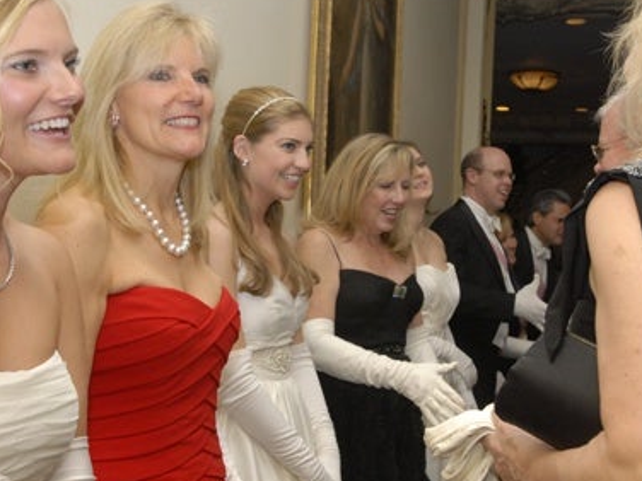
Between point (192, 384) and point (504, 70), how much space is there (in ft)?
42.0

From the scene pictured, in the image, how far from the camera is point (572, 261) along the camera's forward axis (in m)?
1.50

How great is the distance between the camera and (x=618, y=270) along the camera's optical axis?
1.31 m

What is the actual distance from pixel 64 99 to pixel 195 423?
2.94 feet

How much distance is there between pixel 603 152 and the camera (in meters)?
2.57

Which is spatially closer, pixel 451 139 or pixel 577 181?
pixel 451 139

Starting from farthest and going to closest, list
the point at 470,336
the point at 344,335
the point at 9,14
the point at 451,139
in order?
the point at 451,139, the point at 470,336, the point at 344,335, the point at 9,14

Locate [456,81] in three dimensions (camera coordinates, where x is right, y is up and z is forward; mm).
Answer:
(1219, 1434, 8746)

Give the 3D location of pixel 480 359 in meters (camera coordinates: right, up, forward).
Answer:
(0.89, -0.66, 5.44)

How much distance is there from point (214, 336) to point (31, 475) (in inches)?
27.0

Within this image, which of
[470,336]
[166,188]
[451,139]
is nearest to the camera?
[166,188]

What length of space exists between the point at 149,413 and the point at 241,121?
1512 millimetres

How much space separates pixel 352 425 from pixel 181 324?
63.7 inches

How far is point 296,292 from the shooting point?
322 cm

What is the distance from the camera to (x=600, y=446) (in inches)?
52.6

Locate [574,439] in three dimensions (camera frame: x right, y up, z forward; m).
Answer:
(0.38, -0.30, 1.47)

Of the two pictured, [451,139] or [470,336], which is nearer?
[470,336]

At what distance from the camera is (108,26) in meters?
2.43

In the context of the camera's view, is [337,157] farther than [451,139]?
No

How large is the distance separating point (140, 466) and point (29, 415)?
22.7 inches

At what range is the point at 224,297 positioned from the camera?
244cm

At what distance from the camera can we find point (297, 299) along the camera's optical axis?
3.22m

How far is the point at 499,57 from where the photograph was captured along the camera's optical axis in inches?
537
